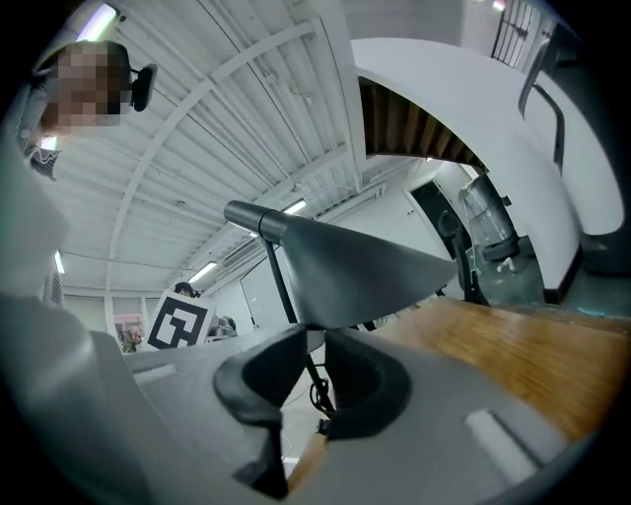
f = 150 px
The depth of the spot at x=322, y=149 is 6.7 feet.
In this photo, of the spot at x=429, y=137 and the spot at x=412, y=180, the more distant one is the spot at x=412, y=180.
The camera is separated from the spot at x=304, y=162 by 7.1 feet.
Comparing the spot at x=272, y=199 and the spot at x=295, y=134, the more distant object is the spot at x=272, y=199.
